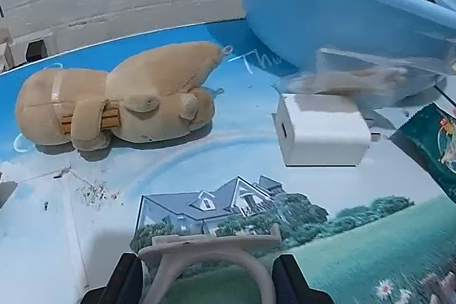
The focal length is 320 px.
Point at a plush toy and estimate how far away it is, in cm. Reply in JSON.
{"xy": [151, 97], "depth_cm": 14.5}
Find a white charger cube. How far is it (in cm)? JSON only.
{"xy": [318, 128], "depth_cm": 15.6}
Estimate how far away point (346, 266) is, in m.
0.137
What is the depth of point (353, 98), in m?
0.168
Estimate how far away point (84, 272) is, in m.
0.134
